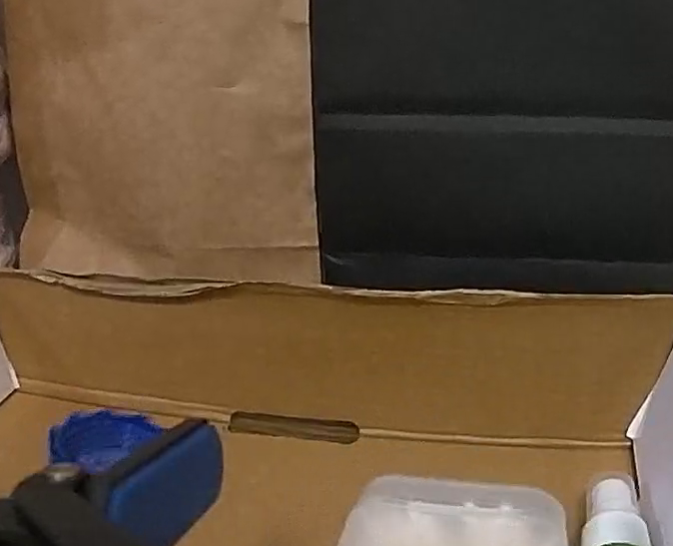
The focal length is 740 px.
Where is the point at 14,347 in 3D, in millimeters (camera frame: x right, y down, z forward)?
(-166, 38, 353)

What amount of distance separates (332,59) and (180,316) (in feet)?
0.419

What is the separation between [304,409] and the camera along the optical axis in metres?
0.321

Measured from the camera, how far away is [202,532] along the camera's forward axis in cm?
26.7

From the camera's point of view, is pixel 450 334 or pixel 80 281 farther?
pixel 80 281

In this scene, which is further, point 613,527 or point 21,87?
point 21,87

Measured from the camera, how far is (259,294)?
303 mm

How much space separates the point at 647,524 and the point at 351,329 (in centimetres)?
13.7

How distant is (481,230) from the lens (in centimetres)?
32.0

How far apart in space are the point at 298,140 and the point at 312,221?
0.042 m

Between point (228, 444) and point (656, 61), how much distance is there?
24.3 centimetres

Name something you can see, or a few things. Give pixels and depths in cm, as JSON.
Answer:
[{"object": "cardboard box", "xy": [354, 330], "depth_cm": 29.8}]

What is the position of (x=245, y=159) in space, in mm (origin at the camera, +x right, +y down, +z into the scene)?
(-48, -58, 377)

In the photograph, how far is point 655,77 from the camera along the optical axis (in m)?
0.278

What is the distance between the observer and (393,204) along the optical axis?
1.067ft

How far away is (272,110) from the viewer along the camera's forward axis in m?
0.369

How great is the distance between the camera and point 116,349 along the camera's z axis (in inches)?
13.20

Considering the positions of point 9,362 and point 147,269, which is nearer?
point 9,362
